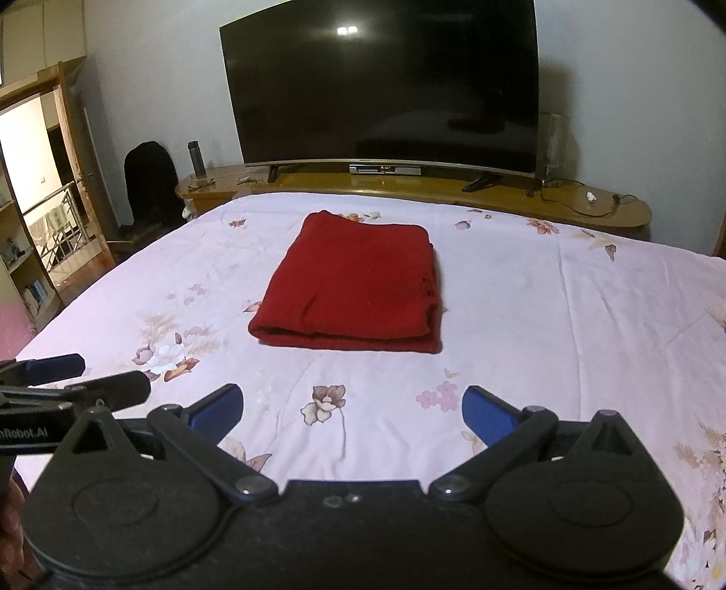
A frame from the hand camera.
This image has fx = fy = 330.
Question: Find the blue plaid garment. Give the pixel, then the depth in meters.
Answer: Not in this picture.

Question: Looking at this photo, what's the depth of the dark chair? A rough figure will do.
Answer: 1.92 m.

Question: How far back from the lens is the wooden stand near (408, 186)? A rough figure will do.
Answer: 1.07 m.

